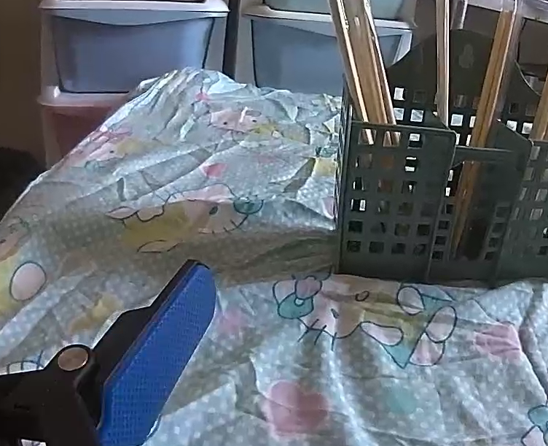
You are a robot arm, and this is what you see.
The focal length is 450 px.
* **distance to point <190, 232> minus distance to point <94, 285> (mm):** 56
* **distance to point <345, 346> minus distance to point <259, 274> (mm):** -51
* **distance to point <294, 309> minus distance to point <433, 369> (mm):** 40
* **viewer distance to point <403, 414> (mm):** 194
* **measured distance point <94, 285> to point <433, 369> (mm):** 201
